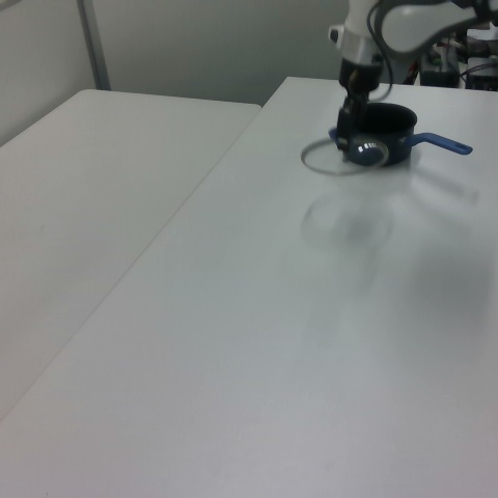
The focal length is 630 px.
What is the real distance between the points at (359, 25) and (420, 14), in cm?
15.5
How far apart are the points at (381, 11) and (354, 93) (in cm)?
19.5
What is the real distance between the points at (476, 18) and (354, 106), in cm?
28.9
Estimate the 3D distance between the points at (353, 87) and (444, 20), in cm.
23.8
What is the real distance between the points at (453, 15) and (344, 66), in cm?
24.9
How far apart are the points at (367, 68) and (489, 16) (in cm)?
25.0
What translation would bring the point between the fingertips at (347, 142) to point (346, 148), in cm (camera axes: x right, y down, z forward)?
-0.6, 1.7, -2.9
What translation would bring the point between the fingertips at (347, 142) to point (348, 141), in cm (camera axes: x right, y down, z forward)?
-0.4, 0.5, -3.9
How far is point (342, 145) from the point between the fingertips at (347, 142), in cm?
4.0
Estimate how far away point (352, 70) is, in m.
1.117
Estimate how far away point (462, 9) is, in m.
0.906
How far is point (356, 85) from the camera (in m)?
1.130
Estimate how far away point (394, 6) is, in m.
0.941
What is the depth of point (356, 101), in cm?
114.5
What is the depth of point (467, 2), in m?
0.899
